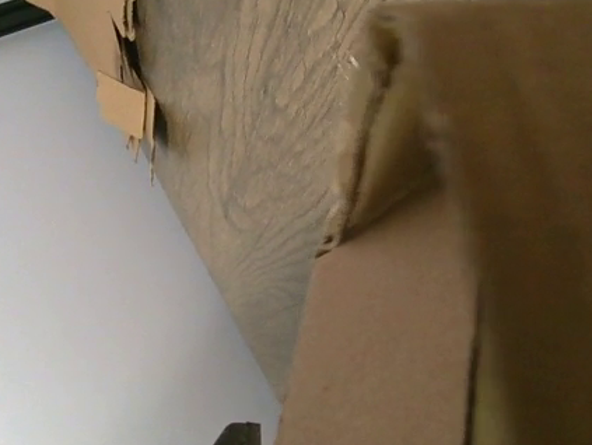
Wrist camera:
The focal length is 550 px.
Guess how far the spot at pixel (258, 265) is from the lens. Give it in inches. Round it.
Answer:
It's 19 in away.
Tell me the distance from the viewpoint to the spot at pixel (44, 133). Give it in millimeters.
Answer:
The camera is 734 mm from the spot at pixel (44, 133).
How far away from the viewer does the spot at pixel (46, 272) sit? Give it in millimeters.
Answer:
The camera is 685 mm from the spot at pixel (46, 272).
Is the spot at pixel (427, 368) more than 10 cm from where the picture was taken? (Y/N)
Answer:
N.
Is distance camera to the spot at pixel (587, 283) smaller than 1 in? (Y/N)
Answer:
N.
